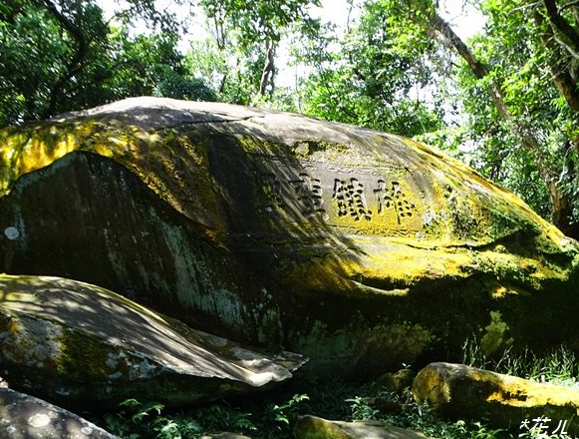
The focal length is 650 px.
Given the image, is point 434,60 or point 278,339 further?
point 434,60

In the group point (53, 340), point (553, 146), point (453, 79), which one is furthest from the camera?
point (453, 79)

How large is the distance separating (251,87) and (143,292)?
1633cm

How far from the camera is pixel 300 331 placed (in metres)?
6.36

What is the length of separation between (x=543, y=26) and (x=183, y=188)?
5539mm

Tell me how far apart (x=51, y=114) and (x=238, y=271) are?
6810mm

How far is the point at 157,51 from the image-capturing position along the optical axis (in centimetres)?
1362

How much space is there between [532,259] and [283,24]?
439 centimetres

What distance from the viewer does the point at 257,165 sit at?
687 centimetres

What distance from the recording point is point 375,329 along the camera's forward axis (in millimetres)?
6549

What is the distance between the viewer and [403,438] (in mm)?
5159

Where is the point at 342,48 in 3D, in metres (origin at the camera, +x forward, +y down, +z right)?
(17.53, -4.61, 1.43)

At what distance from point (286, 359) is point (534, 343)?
10.0 ft

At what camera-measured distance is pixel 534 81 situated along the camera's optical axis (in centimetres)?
943

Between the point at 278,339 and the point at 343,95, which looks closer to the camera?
the point at 278,339

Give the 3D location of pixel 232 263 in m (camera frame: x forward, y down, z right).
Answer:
(6.24, 0.43, -0.55)

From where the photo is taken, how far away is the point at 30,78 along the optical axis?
10541 millimetres

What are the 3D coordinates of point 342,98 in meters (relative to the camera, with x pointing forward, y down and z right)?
(16.92, -3.16, 1.38)

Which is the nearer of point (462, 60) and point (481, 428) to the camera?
point (481, 428)

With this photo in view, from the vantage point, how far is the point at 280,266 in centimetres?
635

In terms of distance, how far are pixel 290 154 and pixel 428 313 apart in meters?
2.27

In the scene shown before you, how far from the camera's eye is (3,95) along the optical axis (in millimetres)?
10240

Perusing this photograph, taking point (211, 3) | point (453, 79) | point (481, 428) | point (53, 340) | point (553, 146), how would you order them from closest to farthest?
point (53, 340) < point (481, 428) < point (211, 3) < point (553, 146) < point (453, 79)
